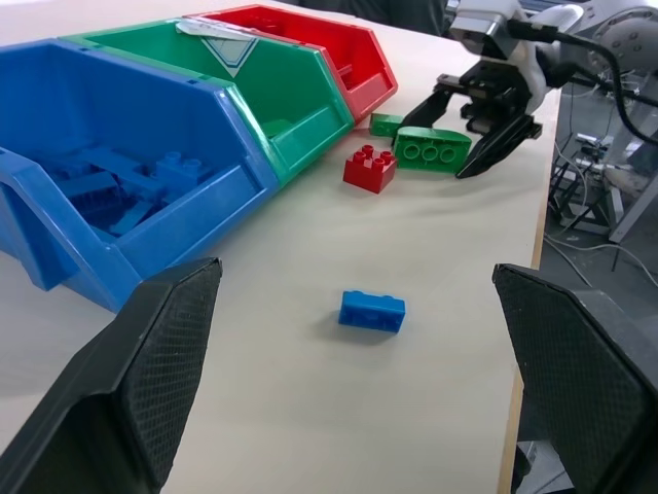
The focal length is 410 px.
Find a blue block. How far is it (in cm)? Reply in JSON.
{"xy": [372, 311], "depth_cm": 20.6}
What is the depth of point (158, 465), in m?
0.07
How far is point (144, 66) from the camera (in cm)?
24.1
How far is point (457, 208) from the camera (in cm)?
32.3
